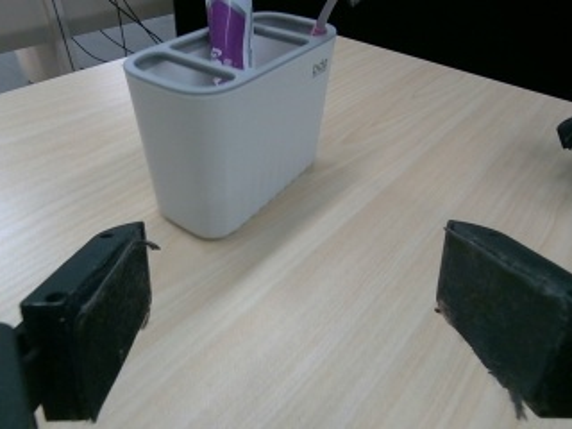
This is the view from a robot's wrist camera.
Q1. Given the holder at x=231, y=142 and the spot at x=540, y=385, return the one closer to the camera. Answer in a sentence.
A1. Looking at the holder at x=231, y=142 and the spot at x=540, y=385, the camera sits closer to the spot at x=540, y=385.

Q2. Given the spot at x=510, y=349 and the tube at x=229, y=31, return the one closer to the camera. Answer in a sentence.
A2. Looking at the spot at x=510, y=349 and the tube at x=229, y=31, the camera sits closer to the spot at x=510, y=349.

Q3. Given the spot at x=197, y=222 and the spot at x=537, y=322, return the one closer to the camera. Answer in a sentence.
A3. Looking at the spot at x=197, y=222 and the spot at x=537, y=322, the camera sits closer to the spot at x=537, y=322.

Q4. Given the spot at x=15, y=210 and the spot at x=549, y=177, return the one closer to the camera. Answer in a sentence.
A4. Looking at the spot at x=15, y=210 and the spot at x=549, y=177, the camera sits closer to the spot at x=15, y=210.

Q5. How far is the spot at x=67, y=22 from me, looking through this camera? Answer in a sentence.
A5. Relative to the camera, the spot at x=67, y=22 sits at a depth of 146.8cm.

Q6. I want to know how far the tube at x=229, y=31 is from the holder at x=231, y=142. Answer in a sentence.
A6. The Euclidean distance from the tube at x=229, y=31 to the holder at x=231, y=142 measures 8.8cm.

